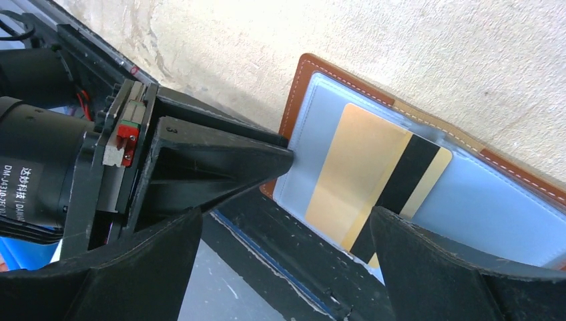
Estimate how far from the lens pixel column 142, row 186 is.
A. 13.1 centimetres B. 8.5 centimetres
A
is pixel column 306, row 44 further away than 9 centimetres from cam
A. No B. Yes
B
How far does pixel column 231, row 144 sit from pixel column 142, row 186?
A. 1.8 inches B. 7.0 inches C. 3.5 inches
A
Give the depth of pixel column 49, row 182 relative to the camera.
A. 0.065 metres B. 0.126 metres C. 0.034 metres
B
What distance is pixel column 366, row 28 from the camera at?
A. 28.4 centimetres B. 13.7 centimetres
B
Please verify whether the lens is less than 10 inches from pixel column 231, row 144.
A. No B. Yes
B
